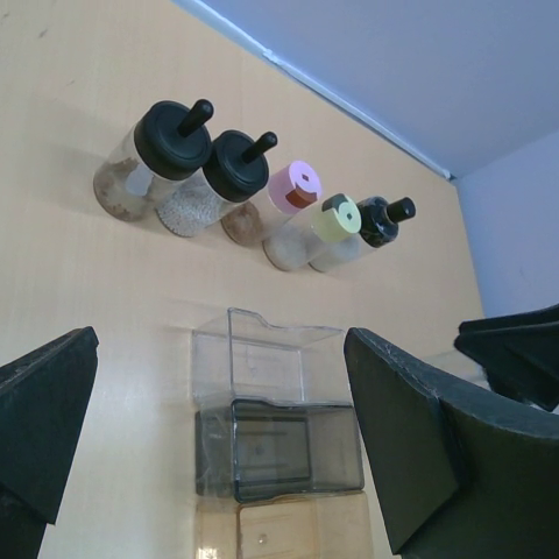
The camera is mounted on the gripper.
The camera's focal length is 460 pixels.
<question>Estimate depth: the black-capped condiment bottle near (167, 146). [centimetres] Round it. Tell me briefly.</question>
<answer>The distance between the lens and the black-capped condiment bottle near (167, 146) is 36 centimetres.</answer>
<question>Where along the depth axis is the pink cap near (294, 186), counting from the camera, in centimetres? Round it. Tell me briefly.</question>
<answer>The estimated depth of the pink cap near (294, 186) from the camera is 45 centimetres.</answer>
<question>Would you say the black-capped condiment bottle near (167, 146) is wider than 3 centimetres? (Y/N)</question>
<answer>Y</answer>
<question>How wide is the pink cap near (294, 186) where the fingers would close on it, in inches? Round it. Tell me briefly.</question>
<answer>The estimated width of the pink cap near (294, 186) is 2 inches.</answer>
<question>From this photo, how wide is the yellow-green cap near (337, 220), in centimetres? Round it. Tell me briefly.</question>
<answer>The real width of the yellow-green cap near (337, 220) is roughly 5 centimetres.</answer>
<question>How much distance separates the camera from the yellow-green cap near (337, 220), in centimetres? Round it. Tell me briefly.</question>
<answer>Relative to the camera, the yellow-green cap near (337, 220) sits at a depth of 48 centimetres.</answer>
